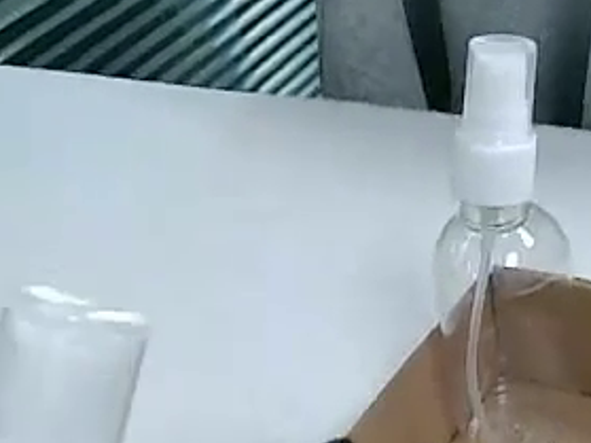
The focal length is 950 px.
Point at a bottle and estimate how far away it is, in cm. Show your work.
Pixel: (503, 246)
Endpoints: (435, 255), (568, 255)
Apparent size = 568 - 435 = 133 px
Actual size: about 4.2 cm
Depth = focal length * actual size / apparent size = 950 * 4.2 / 133 = 30.0 cm
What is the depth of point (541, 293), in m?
0.301
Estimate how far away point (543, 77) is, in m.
0.515
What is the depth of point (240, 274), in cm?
44.8
